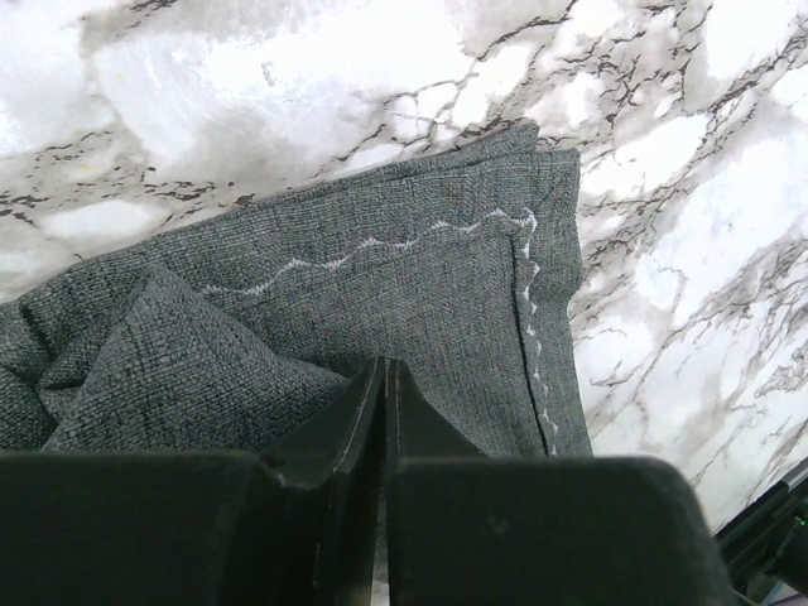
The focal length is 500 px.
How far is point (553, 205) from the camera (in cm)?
17.5
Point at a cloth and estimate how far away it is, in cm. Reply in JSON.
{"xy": [208, 335], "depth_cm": 11.7}
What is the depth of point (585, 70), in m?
0.168
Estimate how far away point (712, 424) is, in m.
0.298
